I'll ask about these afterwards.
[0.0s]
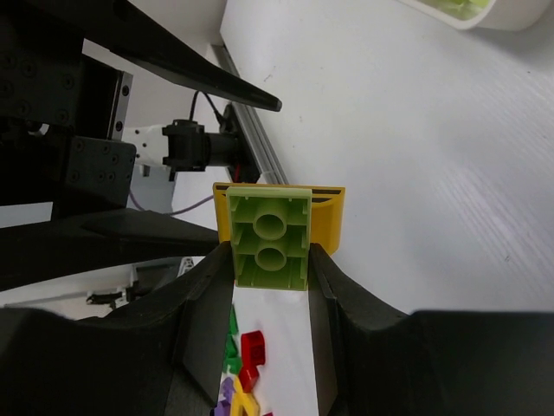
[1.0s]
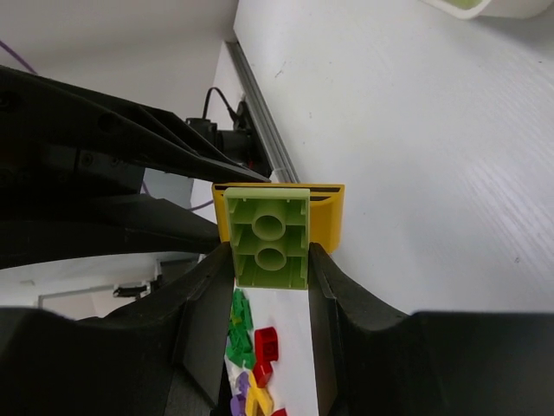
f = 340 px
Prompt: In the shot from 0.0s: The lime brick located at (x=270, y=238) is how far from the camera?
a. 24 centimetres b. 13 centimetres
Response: b

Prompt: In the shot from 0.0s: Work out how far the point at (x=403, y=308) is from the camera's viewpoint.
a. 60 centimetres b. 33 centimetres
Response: b

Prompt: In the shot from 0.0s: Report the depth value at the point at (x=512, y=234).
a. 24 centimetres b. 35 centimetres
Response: a

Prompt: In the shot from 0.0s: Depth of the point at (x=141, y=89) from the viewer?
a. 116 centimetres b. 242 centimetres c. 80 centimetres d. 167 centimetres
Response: c

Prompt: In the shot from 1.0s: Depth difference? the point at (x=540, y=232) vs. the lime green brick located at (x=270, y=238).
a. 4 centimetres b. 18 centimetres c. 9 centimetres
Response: c

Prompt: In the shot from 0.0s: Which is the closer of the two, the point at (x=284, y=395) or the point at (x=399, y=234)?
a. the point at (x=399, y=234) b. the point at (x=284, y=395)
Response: a

